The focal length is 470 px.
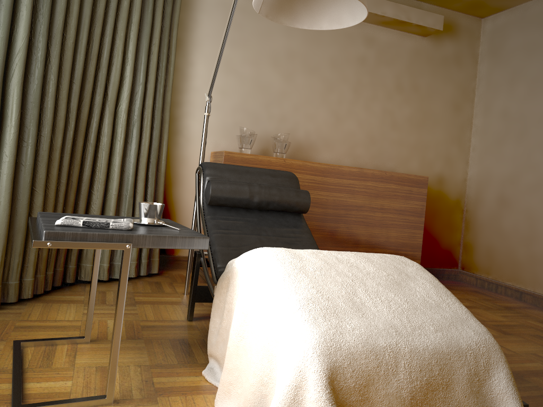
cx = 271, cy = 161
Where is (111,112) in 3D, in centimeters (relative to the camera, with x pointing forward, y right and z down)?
(282, -96, -30)

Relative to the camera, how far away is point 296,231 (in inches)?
96.1

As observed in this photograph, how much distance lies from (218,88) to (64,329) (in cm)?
209

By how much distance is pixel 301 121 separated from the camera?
3826 mm

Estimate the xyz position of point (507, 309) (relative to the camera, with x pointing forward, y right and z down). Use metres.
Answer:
(3.35, 1.68, 1.06)

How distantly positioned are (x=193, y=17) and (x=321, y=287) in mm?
2728

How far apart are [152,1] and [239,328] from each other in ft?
7.57

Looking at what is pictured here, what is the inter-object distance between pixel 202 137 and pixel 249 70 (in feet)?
3.43

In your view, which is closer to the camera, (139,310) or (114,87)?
(139,310)

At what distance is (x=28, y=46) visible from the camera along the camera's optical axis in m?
2.28

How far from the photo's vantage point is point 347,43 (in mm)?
3967

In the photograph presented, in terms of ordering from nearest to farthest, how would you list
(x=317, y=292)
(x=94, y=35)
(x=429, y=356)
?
(x=429, y=356)
(x=317, y=292)
(x=94, y=35)

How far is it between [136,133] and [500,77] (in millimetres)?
3185

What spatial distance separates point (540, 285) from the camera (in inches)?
140

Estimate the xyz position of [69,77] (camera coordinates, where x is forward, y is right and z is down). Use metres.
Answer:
(2.47, -1.07, -0.45)

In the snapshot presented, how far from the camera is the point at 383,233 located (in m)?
3.57

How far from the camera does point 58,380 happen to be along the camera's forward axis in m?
1.55

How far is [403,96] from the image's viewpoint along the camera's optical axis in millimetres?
4155

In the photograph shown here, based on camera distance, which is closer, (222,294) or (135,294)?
(222,294)

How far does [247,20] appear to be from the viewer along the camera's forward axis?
3.67m

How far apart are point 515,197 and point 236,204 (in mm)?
2635

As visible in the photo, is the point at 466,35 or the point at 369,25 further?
the point at 466,35

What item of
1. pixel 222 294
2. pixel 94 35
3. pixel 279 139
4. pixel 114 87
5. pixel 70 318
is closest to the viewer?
pixel 222 294
